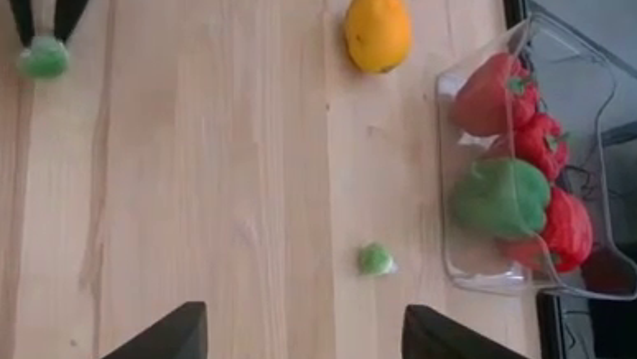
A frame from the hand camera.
If the orange located at [379, 38] and the small pale-green leafy toy vegetable located at [46, 56] were swept rightward together in the camera's view, which of the small pale-green leafy toy vegetable located at [46, 56] or the orange located at [379, 38] would be at the back, liable to be bumped from behind?
Answer:
the small pale-green leafy toy vegetable
For a close-range photo scan at the same distance, which of the small pale-green leafy toy vegetable located at [46, 56] or the orange located at [379, 38] would take fewer shots to cover completely?
Answer:
the small pale-green leafy toy vegetable
Is a leftward move in the image the correct choice for getting from the orange located at [379, 38] to the small pale-green leafy toy vegetable located at [46, 56]?
Answer:
yes
For the sentence 'the small pale-green leafy toy vegetable located at [46, 56] is ___ than the orange located at [379, 38]', which word would give a wrong statement, smaller or bigger?
Answer:
bigger
If a cord tied at the lens exactly reached the orange located at [379, 38], would it be too short for the small pale-green leafy toy vegetable located at [46, 56]?
Answer:
no
